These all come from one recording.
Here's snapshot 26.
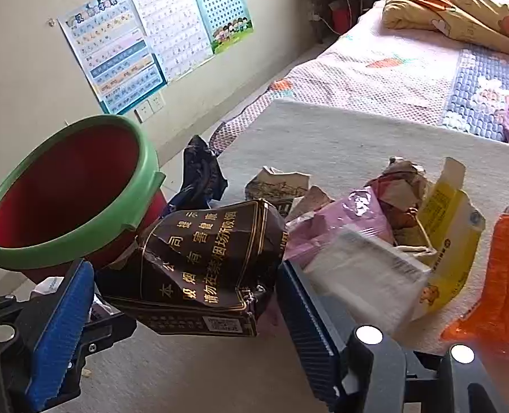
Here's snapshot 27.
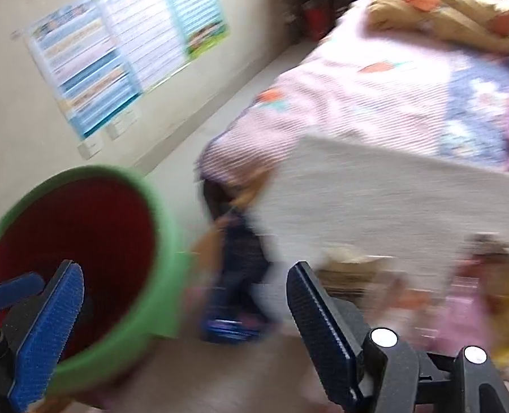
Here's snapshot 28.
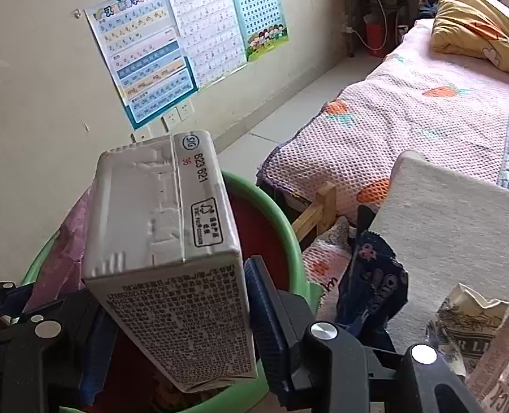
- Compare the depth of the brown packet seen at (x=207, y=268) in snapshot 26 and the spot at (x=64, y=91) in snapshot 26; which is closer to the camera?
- The brown packet seen at (x=207, y=268) in snapshot 26
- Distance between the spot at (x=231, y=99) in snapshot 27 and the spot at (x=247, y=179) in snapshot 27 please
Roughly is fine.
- 54 inches
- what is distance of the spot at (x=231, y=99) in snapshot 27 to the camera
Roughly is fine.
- 83 inches
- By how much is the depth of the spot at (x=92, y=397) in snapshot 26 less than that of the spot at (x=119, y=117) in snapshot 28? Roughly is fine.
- 43 inches
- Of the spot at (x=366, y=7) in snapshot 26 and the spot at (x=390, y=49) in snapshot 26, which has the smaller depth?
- The spot at (x=390, y=49) in snapshot 26
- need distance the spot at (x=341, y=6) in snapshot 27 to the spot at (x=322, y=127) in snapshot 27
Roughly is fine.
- 79 inches
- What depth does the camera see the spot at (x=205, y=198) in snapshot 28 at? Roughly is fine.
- 3 inches
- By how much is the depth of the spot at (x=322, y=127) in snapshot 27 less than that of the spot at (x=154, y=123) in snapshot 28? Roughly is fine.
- 20 inches
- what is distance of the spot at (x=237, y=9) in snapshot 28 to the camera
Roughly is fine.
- 62 inches
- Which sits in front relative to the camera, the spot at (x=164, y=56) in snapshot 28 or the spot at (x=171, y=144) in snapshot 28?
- The spot at (x=171, y=144) in snapshot 28
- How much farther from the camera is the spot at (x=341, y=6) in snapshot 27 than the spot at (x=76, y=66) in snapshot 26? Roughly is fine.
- 43 inches
